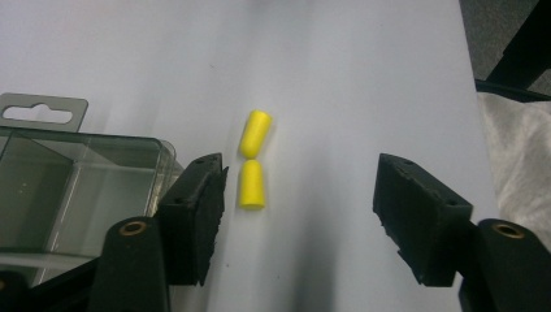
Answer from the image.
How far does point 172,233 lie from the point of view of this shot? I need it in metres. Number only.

0.069

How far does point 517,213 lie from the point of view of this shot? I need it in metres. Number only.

0.199

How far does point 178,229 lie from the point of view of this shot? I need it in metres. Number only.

0.069

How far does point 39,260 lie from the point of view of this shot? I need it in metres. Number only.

0.123

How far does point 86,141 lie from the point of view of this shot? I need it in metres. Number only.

0.117

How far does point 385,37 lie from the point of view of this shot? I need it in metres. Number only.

0.181

